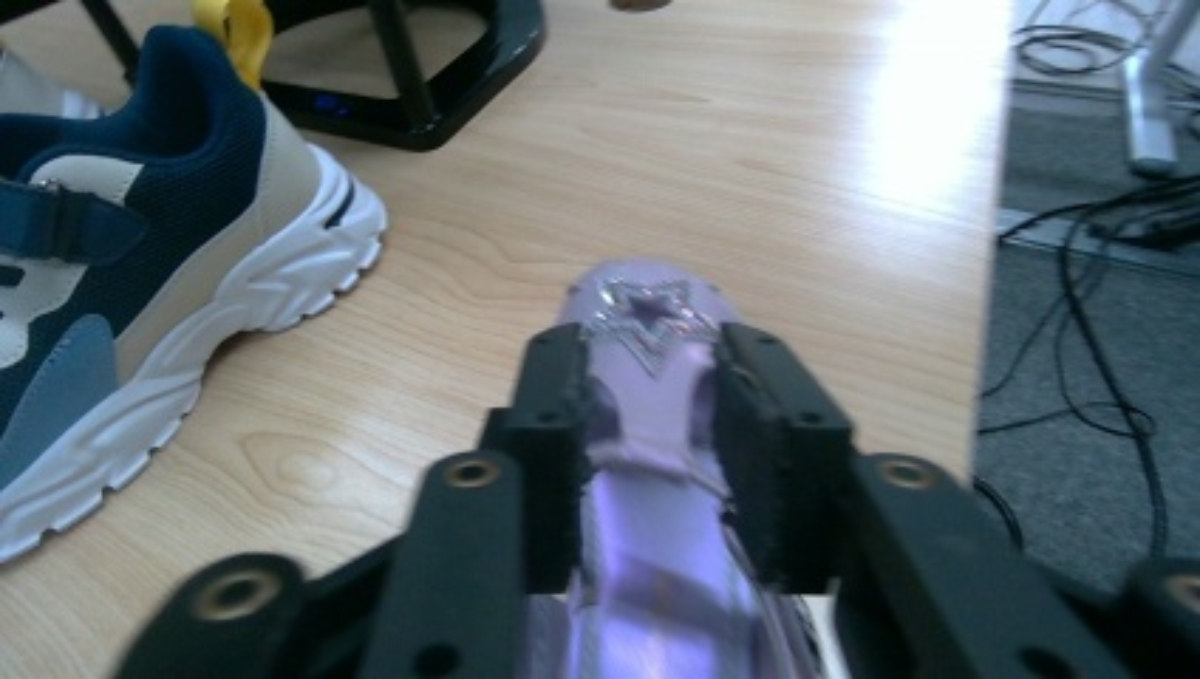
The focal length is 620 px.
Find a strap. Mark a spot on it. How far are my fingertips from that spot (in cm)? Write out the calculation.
Where the fingertips would meet: at (647, 374), depth ≈ 11.2 cm
Strap: at (63, 224), depth ≈ 18.2 cm
Ahead = object depth − fingertip depth = 18.2 − 11.2 = 7.0 cm
Right of the fingertips ≈ -16.9 cm
Down from the fingertips ≈ -4.0 cm
Total distance = √(ahead² + right² + down²) = √(7.0² + (-16.9)² + (-4.0)²) = 18.7 cm
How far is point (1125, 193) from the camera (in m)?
1.161
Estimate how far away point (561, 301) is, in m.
0.259
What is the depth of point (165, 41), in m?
0.221
